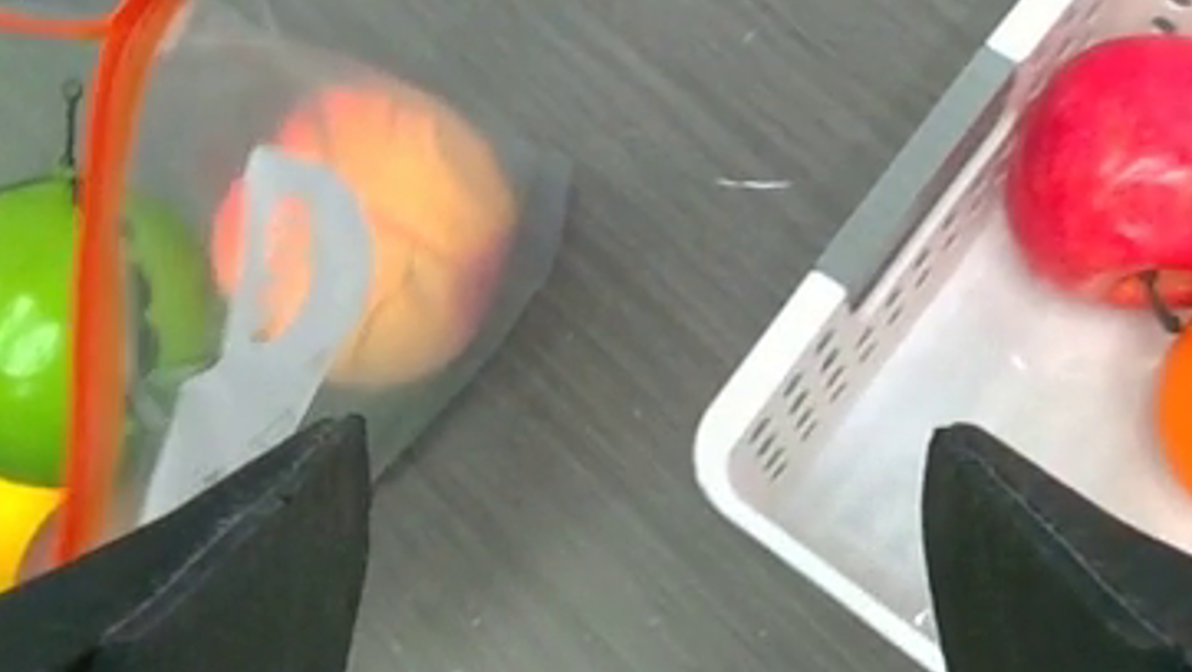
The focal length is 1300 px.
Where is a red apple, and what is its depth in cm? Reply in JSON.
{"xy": [1157, 146], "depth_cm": 33.8}
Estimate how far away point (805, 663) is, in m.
0.39
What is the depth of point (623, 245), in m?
0.44
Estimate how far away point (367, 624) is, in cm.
40.7
